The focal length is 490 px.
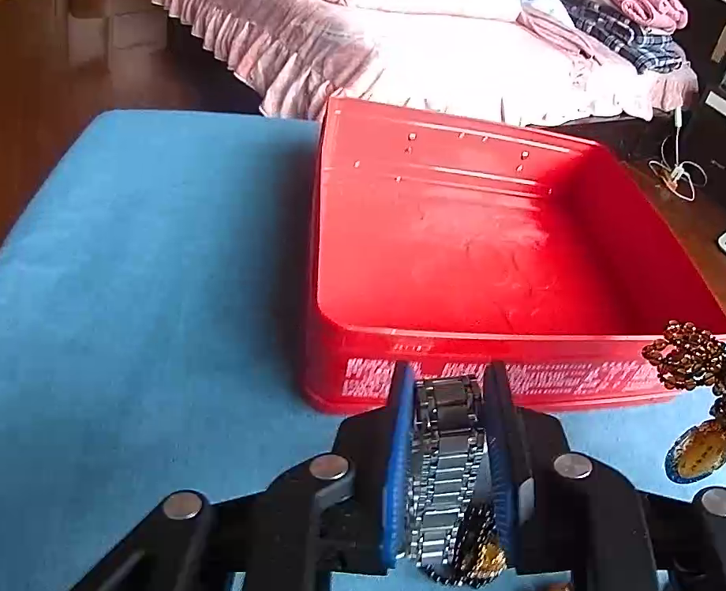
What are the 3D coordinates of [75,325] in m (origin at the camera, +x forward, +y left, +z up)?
(0.247, 0.169, -0.021)

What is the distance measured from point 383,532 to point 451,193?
362mm

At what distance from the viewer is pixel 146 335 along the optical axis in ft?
0.83

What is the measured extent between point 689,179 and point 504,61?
1.28 metres

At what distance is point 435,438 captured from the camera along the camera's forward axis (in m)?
0.10

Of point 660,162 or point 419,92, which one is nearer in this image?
point 419,92

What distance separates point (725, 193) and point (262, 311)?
7.183 feet

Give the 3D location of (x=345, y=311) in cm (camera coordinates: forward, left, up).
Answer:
(29.0, 1.1, -1.0)

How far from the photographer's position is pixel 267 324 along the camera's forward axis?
0.28 metres

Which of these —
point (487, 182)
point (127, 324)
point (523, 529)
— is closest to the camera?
point (523, 529)

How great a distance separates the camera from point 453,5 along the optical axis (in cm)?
108.7

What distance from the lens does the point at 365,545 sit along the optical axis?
6.5 cm

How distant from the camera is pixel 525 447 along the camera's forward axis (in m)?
0.08

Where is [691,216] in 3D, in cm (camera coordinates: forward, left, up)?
(156.4, -127.6, 28.9)

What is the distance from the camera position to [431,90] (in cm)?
95.6

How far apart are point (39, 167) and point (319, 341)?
145.4 centimetres

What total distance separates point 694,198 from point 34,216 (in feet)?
7.17

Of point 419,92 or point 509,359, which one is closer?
point 509,359

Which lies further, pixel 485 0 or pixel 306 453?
pixel 485 0

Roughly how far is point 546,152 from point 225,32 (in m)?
1.26

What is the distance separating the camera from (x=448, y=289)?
31.8cm

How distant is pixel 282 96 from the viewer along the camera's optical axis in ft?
3.42

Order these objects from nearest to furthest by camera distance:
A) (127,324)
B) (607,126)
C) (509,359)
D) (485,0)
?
(509,359) → (127,324) → (485,0) → (607,126)
